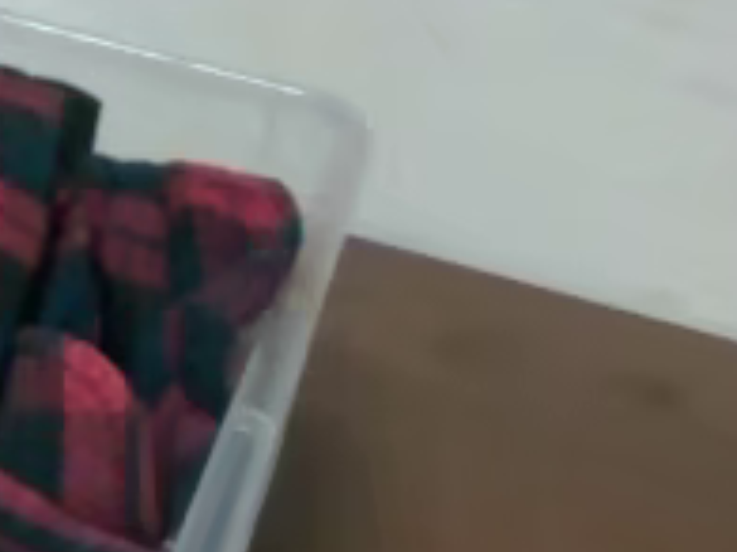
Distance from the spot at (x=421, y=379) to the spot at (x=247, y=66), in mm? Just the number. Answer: 193
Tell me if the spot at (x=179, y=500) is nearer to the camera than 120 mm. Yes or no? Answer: No
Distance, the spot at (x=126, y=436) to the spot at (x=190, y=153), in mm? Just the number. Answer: 171
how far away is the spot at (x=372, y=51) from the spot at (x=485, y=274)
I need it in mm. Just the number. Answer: 126
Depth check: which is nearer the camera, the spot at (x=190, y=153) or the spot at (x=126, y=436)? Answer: spot at (x=126, y=436)
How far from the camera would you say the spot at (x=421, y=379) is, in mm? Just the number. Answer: 519
